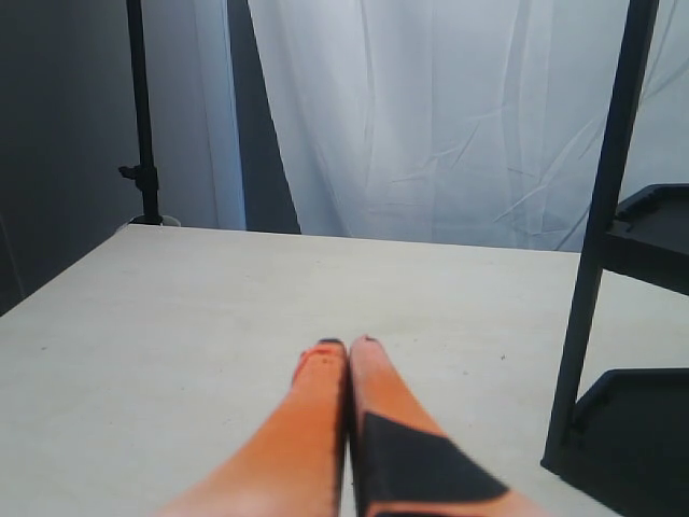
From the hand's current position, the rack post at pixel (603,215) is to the right.
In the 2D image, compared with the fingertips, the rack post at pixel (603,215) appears higher.
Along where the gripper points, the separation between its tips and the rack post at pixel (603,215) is 0.189m.
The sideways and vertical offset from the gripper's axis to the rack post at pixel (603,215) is 0.148m right and 0.025m down.
